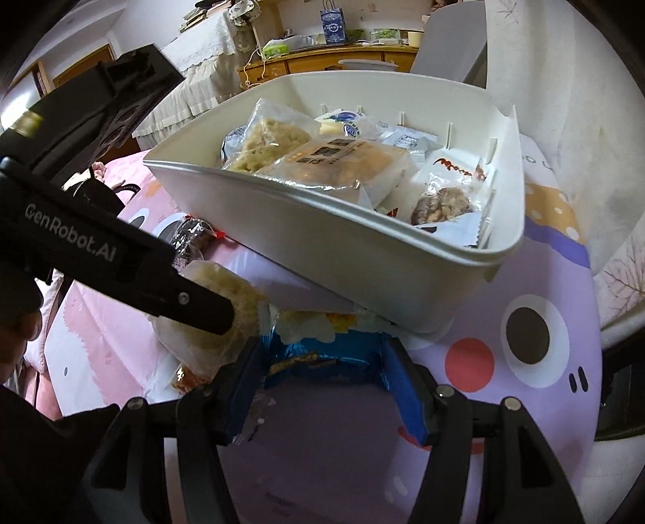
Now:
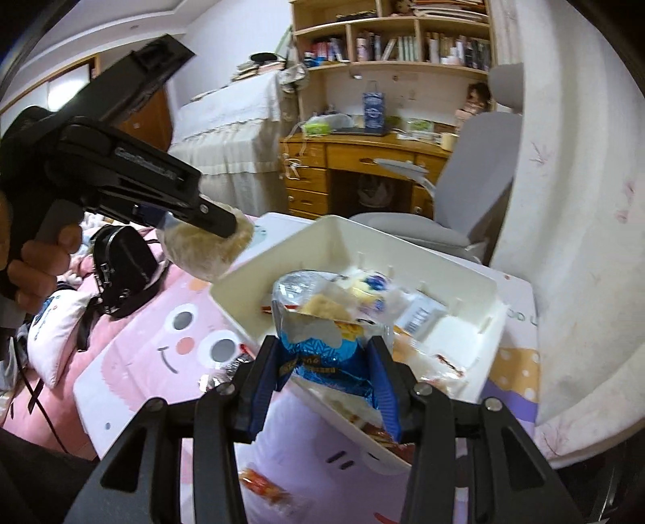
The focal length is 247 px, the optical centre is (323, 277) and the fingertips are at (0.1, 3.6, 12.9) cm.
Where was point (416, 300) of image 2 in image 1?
[398, 131]
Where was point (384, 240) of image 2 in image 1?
[350, 80]
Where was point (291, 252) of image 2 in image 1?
[241, 112]
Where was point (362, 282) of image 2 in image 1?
[327, 119]
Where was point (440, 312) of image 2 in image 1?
[431, 143]
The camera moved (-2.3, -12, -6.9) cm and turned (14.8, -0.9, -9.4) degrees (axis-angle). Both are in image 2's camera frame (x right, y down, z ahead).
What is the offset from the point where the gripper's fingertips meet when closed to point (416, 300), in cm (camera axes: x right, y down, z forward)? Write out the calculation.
Same point in image 1: (398, 131)
Lens distortion: too large to triangulate
Depth ≈ 34.4 cm
Right of the camera ≈ 13.7 cm
Down from the camera ≈ 3.3 cm
Offset = (right, down, depth) - fingertips = (13.7, 3.3, 34.4) - (0.1, 3.6, 12.9) = (13.6, -0.3, 21.5) cm
Between the fingers? no
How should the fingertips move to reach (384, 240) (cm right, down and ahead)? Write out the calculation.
Same point in image 1: (350, 80)
Lens distortion: too large to triangulate
Depth ≈ 36.3 cm
Right of the camera ≈ 9.3 cm
Down from the camera ≈ -5.7 cm
Offset = (right, down, depth) - fingertips = (9.3, -5.7, 36.3) - (0.1, 3.6, 12.9) = (9.2, -9.3, 23.4) cm
Between the fingers? no
